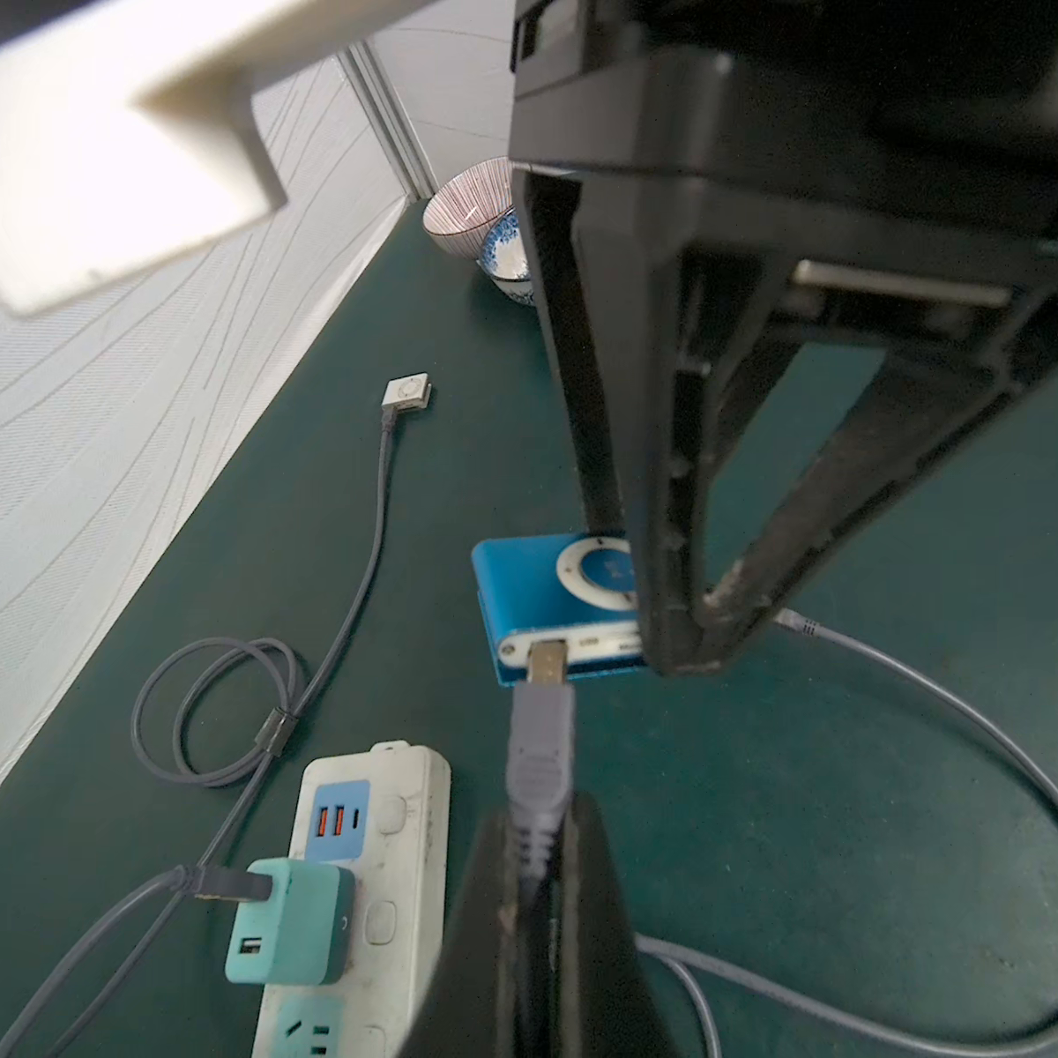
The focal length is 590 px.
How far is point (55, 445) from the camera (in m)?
0.477
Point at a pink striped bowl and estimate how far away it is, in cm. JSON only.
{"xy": [469, 204], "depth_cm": 59.7}
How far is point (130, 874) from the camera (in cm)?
36.7
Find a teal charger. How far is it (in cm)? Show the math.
Location: (293, 927)
Edges: (236, 917), (348, 930)
Span in the image = √((348 - 236)² + (930 - 917)²) = 113 px
Actual span ≈ 4.7 cm
Distance = focal length · actual span / span in the image = 590 · 4.7 / 113 = 24.5 cm
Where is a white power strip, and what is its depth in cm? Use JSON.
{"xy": [375, 799], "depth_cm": 29.9}
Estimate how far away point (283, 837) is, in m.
0.341
